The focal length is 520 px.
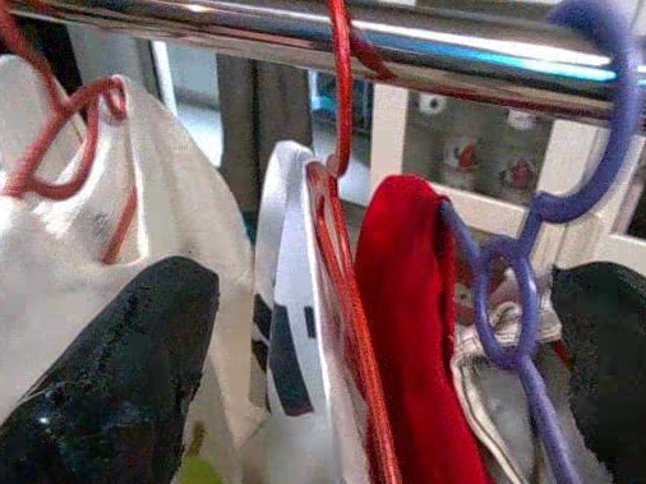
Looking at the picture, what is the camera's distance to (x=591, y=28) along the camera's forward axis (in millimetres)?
113

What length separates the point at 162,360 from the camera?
0.07 metres

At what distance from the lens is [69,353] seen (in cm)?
6.8

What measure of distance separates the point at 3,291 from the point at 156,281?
13.5 centimetres

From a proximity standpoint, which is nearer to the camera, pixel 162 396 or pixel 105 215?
pixel 162 396

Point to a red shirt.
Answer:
[409, 318]

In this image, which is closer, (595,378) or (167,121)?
(595,378)

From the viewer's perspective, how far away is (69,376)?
0.06 m

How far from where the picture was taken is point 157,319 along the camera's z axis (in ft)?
0.25

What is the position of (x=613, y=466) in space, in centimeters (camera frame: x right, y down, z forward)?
(4.7, 3.7, 8.0)

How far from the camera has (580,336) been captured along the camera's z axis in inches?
3.57

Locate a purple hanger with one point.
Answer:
(627, 90)

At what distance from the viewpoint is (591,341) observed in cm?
8.6

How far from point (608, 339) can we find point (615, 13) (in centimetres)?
7.7

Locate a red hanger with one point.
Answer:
[344,90]

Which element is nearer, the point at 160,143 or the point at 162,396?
the point at 162,396

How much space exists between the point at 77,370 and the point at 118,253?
10.78 inches

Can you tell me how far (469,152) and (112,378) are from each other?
907 mm

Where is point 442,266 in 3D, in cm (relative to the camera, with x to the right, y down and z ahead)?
(5.0, 1.0, 21.3)

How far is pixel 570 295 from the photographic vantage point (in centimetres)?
9.5
